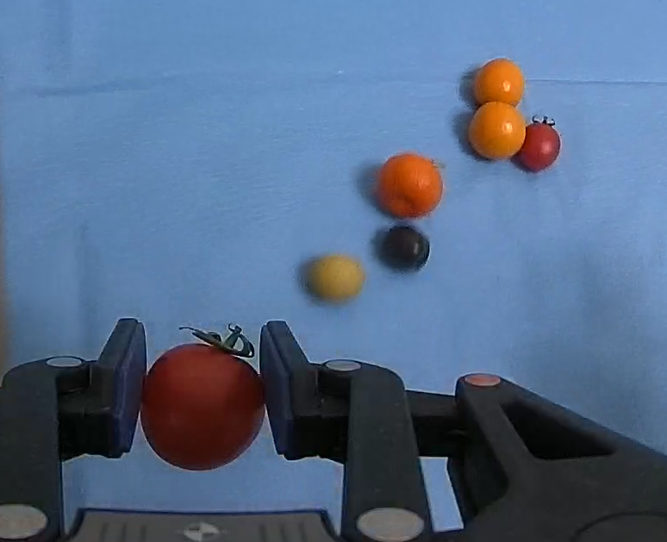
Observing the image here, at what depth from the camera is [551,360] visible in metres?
0.367

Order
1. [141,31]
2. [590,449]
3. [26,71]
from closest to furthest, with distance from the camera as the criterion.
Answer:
[590,449], [26,71], [141,31]

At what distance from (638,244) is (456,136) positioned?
6.11 inches

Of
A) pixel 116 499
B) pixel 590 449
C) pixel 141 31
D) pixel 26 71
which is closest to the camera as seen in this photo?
pixel 590 449

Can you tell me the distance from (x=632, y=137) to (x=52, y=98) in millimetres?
421

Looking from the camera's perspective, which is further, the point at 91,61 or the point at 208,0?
the point at 208,0

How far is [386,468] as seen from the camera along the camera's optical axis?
0.078 meters

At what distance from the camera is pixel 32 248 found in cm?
30.9

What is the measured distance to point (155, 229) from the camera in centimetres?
33.2

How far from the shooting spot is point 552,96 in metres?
0.451

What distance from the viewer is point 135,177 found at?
0.340 metres

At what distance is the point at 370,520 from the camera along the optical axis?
0.067 meters

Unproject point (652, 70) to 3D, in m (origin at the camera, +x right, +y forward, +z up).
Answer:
(0.292, 0.501, 0.163)

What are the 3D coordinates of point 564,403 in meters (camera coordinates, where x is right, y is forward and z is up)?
(0.139, 0.359, -0.081)

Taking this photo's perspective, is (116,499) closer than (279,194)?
Yes

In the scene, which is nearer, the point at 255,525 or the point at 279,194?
the point at 255,525

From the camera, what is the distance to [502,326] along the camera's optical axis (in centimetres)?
36.7

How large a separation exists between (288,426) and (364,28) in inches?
14.67

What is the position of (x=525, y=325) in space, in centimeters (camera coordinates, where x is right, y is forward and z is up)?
(11.5, 37.1, -3.4)

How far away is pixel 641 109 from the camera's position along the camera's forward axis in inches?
18.75

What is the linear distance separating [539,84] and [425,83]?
99 millimetres

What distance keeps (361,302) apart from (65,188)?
6.83 inches

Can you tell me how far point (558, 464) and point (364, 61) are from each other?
0.373m
